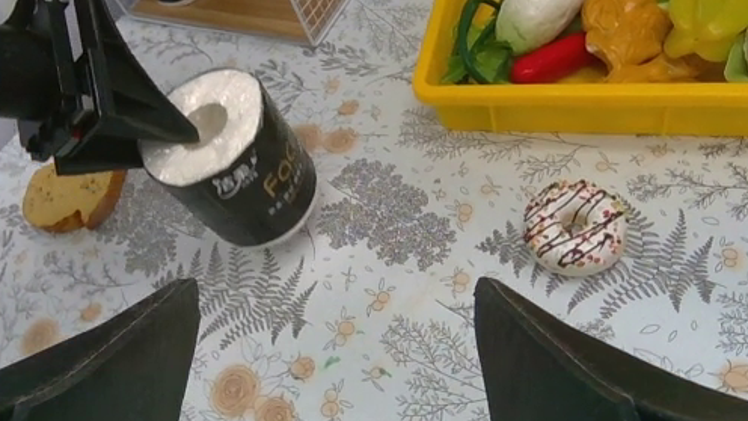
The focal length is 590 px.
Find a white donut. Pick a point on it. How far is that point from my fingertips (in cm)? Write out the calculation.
Where the fingertips would meet: pixel (334, 294), depth ≈ 14.9 cm
White donut: pixel (575, 225), depth ≈ 40.6 cm
Forward = object depth − fingertip depth = 40.6 − 14.9 = 25.7 cm
Right of the fingertips ≈ 16.3 cm
Down from the fingertips ≈ -1.4 cm
Straight-line distance = √(forward² + right² + down²) = √(25.7² + 16.3² + (-1.4)²) = 30.5 cm
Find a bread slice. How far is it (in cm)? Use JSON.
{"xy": [62, 204], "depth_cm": 58.7}
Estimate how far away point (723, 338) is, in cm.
36.6
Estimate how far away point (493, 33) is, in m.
0.52
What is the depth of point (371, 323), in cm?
44.5
